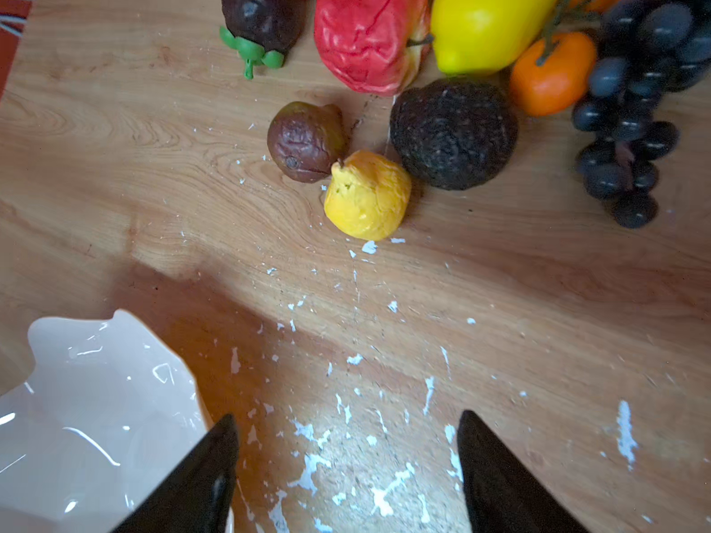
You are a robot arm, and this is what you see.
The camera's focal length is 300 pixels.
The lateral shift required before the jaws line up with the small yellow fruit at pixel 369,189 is 0.014 m right.
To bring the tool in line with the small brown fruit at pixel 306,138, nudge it left.
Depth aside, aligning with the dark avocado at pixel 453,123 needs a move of 0.057 m right and 0.073 m up.
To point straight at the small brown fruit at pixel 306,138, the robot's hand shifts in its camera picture up.
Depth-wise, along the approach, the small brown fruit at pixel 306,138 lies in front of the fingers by 0.148 m.
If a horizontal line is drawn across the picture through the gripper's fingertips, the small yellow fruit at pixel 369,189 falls above it.
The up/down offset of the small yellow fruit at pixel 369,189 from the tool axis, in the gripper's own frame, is 0.040 m up.
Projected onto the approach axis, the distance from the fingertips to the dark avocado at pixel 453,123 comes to 0.106 m.
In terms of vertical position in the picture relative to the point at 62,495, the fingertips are further up.
